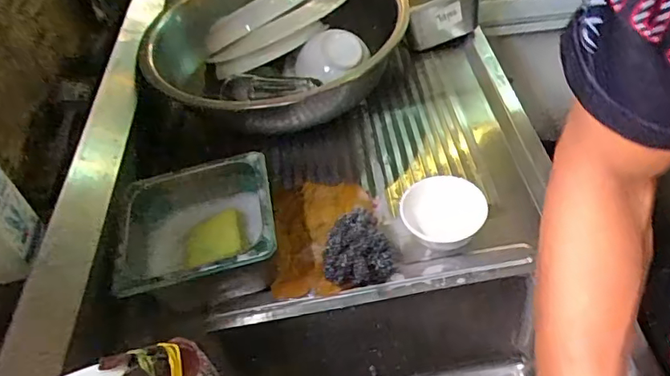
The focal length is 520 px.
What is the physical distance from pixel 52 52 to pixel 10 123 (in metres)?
0.12

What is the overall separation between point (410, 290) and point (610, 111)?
362 millimetres

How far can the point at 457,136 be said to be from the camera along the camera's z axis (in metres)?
0.92

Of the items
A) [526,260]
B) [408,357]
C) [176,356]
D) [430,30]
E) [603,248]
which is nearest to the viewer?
[176,356]

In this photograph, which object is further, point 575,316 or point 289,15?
point 289,15

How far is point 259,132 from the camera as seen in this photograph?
771 mm

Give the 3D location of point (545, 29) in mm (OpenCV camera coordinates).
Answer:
(467, -353, 1124)

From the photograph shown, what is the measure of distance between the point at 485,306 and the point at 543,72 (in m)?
0.69

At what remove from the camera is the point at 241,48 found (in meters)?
0.81

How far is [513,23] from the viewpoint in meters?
1.09

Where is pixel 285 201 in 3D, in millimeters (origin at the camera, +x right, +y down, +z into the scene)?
(-63, 17, 683)

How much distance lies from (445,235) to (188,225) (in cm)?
30.6

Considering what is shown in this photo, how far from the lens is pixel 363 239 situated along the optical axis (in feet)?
1.93

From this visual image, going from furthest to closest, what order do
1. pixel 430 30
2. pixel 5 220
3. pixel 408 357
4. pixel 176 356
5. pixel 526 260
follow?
pixel 430 30
pixel 408 357
pixel 526 260
pixel 5 220
pixel 176 356

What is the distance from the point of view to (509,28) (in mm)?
1096

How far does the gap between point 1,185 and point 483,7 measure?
3.005 ft

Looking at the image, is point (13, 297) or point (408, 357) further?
point (408, 357)

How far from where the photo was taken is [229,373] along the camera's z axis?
0.74 meters

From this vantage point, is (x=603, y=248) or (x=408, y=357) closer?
(x=603, y=248)

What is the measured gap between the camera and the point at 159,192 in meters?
0.65

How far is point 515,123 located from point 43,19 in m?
0.76

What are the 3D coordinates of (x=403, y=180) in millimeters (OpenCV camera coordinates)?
(121, -13, 919)

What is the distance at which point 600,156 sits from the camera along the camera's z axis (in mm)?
341
